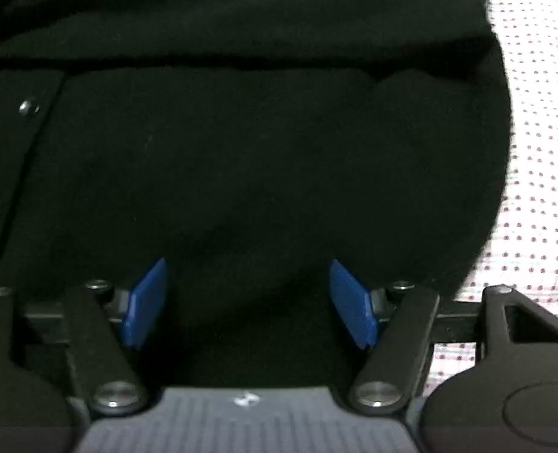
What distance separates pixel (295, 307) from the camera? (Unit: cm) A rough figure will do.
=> 15
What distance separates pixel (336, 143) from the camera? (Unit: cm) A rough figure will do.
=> 17
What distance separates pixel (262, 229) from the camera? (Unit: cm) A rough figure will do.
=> 16
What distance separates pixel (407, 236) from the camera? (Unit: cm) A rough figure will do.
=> 16
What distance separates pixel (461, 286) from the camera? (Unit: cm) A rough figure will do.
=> 15
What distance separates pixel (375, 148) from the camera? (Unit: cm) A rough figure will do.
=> 17
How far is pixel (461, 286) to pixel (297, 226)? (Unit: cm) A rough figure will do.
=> 6
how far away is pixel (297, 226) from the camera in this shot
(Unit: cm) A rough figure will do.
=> 16
